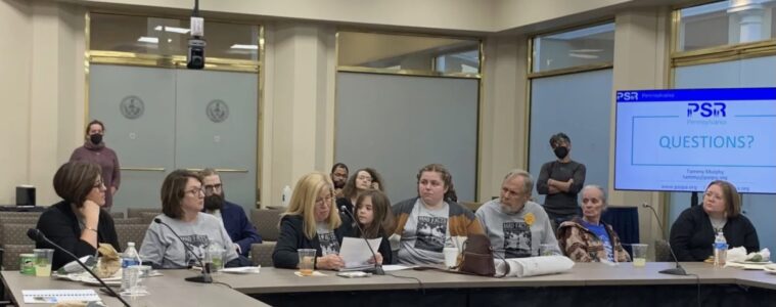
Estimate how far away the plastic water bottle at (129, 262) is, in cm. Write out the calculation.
Edge pixels: (129, 242), (129, 290)
Physical size parallel to the image plane ≈ 19.5 cm
Apparent size = 290 - 242 = 48 px
Focal length ≈ 950 px
Depth = focal length · physical size / apparent size = 950 · 19.5 / 48 = 385.9 cm
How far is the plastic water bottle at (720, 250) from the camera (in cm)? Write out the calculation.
Edge pixels: (722, 231), (717, 266)
Physical size parallel to the image plane ≈ 21.7 cm
Apparent size = √((722 - 717)² + (266 - 231)²) = 35 px
Depth = focal length · physical size / apparent size = 950 · 21.7 / 35 = 589.0 cm
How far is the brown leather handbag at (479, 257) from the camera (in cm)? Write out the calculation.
Edge pixels: (477, 233), (477, 275)
Physical size parallel to the image plane ≈ 21.2 cm
Apparent size = 275 - 233 = 42 px
Depth = focal length · physical size / apparent size = 950 · 21.2 / 42 = 479.5 cm
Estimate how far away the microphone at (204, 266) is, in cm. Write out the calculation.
Edge pixels: (153, 220), (211, 271)
Physical size parallel to the image plane ≈ 34.6 cm
Apparent size = √((211 - 153)² + (271 - 220)²) = 77 px
Depth = focal length · physical size / apparent size = 950 · 34.6 / 77 = 426.9 cm
